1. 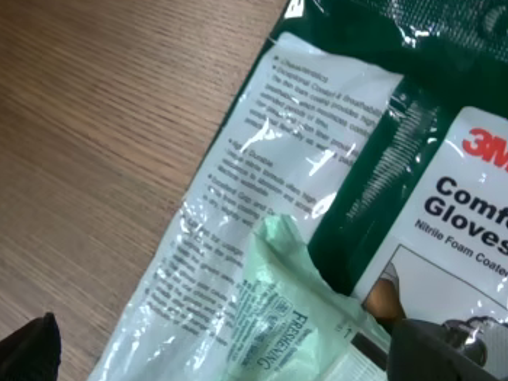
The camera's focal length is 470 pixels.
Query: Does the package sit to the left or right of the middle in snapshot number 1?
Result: right
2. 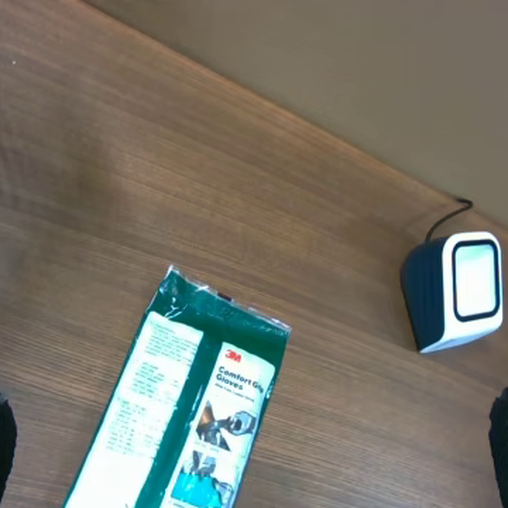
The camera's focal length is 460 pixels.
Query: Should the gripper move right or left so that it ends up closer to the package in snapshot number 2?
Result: left
